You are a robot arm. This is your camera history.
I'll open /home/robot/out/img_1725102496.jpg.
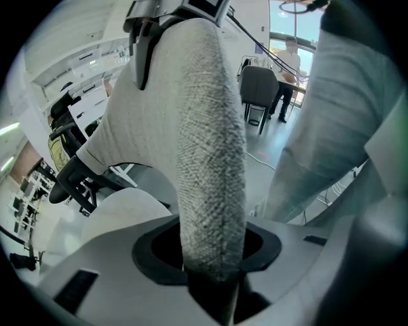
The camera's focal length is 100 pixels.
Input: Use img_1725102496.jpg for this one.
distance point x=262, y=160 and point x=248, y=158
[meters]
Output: 0.153 m
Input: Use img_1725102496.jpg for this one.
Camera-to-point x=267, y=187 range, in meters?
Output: 0.741 m
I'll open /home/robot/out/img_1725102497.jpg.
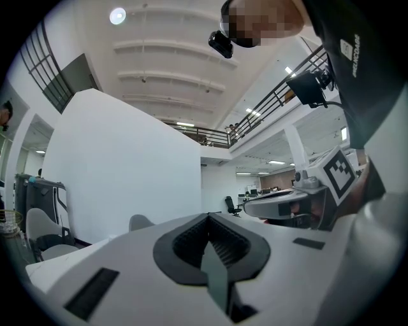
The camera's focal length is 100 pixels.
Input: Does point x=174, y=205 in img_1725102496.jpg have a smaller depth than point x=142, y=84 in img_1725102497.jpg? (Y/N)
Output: Y
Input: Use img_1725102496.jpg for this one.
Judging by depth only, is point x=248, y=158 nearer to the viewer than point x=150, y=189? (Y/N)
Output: N
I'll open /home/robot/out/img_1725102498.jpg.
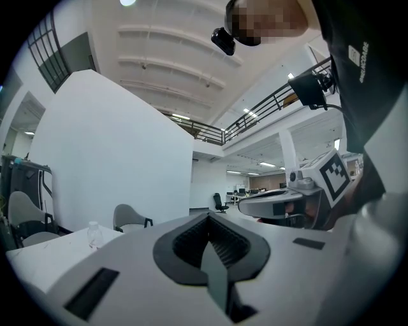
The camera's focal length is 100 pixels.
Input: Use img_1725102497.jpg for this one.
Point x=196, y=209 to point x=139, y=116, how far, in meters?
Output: 1.983 m
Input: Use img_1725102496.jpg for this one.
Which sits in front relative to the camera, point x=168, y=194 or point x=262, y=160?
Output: Point x=168, y=194
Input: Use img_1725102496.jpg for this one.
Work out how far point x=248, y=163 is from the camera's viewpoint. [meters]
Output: 0.917 m
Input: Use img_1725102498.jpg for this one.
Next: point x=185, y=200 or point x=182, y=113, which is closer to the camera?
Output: Point x=185, y=200
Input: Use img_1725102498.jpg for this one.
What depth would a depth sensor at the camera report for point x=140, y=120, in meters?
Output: 1.340 m
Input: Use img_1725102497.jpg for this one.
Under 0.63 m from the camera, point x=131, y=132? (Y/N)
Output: N
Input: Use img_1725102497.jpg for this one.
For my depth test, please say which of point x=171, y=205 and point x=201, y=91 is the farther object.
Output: Point x=201, y=91
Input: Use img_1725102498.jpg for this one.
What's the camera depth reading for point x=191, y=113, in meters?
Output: 6.041 m
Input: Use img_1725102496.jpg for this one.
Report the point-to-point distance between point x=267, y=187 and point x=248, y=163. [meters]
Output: 0.299 m
